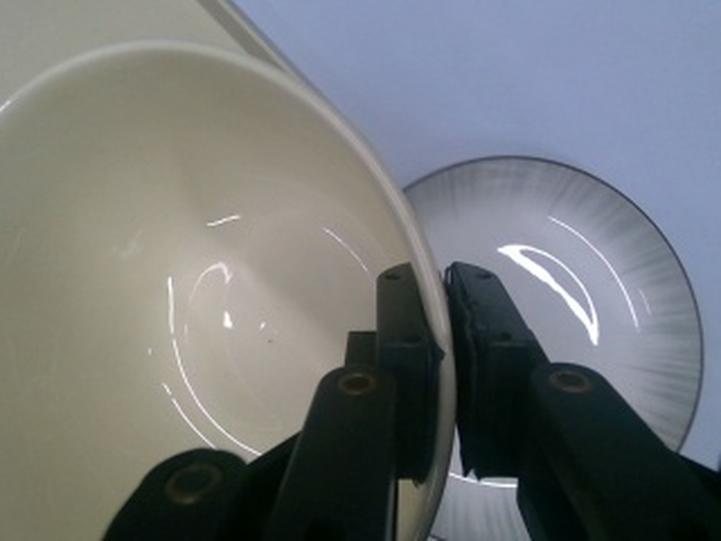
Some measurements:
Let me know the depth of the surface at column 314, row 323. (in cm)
about 16 cm
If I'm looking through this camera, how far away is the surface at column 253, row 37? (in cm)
about 24 cm
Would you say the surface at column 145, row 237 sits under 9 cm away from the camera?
no
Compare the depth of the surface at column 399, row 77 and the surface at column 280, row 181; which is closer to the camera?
the surface at column 280, row 181
